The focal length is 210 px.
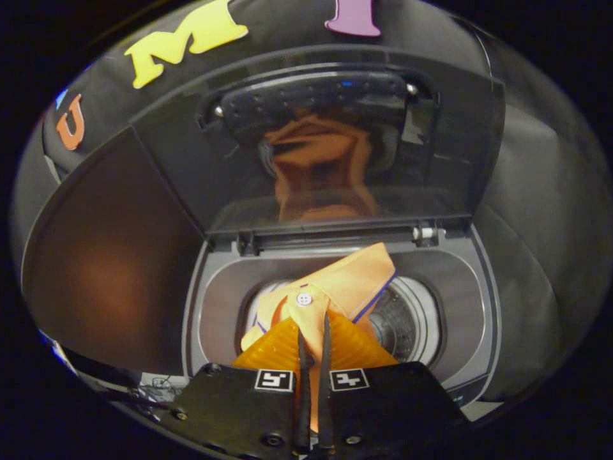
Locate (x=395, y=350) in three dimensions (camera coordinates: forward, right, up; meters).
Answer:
(0.203, 0.113, -0.179)

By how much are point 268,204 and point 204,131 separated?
0.356ft

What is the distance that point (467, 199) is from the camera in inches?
6.78

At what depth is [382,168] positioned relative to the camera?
0.168 m

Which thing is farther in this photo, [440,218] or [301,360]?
[440,218]

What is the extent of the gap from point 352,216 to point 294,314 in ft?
0.423

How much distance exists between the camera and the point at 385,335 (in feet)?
0.735

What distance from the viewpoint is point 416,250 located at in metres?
0.206

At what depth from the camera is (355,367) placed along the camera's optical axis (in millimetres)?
75

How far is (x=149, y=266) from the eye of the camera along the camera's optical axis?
218 millimetres

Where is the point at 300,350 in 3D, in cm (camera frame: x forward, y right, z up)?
(9.6, -0.4, -7.7)

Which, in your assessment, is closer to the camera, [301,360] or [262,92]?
[301,360]

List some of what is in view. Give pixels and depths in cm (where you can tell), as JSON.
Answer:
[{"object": "lid", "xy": [317, 146], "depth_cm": 15.9}, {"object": "orange garment", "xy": [343, 285]}, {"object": "white button", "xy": [304, 299], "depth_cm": 14.0}, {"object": "washing machine", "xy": [477, 301], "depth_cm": 15.2}]

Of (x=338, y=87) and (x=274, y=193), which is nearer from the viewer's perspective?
(x=338, y=87)

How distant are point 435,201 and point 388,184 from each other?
0.196 ft

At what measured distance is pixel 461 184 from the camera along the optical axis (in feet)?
0.532

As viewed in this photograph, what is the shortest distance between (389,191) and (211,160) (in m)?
0.176

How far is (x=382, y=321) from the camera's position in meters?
0.240
